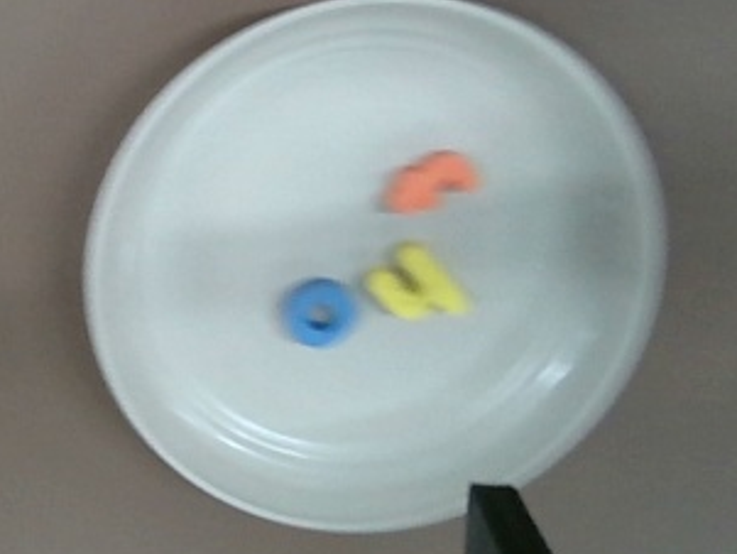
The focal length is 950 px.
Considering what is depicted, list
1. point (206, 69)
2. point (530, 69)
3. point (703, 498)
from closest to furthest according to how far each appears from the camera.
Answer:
point (206, 69), point (530, 69), point (703, 498)

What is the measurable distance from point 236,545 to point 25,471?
8.9cm

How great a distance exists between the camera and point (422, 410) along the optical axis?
1.235ft

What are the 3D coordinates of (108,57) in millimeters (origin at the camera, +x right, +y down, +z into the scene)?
(-88, -74, 309)

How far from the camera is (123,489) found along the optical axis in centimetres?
37.3

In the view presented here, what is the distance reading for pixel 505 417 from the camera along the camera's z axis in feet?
1.240

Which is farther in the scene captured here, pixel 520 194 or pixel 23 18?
pixel 520 194

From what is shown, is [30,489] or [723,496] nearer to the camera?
[30,489]

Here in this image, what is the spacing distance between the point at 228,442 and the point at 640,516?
17.7cm

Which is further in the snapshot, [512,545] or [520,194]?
[520,194]

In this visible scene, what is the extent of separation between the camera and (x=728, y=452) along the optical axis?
16.32 inches

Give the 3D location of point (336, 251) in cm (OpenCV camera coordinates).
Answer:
(-1.2, -1.0, 34.6)

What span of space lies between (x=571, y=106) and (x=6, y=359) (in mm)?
222

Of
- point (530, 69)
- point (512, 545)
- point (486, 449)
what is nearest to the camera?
point (512, 545)

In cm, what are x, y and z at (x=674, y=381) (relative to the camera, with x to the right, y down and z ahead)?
(11.9, 4.0, 39.7)

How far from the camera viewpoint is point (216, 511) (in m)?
0.384

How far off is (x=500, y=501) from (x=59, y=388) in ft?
0.812

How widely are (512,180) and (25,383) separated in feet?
0.638

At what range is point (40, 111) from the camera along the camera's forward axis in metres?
0.312

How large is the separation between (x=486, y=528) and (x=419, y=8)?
0.202 m

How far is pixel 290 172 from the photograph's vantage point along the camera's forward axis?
1.085 feet

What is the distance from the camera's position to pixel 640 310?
1.171ft

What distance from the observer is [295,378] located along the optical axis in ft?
1.185
